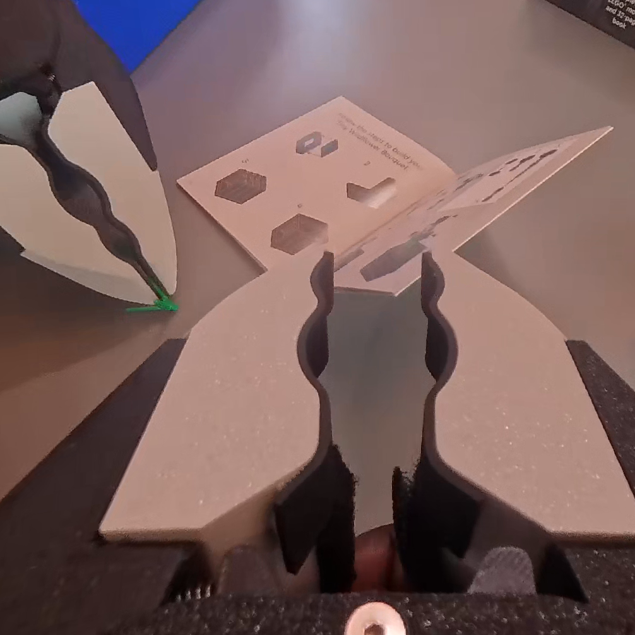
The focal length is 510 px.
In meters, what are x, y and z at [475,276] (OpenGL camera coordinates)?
(0.036, 0.010, -0.109)

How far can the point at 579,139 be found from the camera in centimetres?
18.7

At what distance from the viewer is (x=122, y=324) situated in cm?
24.6

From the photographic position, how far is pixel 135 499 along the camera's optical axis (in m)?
0.072

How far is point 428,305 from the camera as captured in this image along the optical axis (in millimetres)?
122

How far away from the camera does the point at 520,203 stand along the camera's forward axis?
26.5 cm

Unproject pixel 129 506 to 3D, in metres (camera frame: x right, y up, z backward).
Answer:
(-0.023, -0.024, -0.071)

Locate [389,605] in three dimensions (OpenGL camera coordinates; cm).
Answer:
(0.8, -2.9, -5.4)

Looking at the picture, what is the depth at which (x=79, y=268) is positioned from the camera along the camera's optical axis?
223mm

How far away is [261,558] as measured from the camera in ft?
0.207

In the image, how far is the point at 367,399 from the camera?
0.216 metres

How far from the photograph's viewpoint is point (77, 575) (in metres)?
0.065
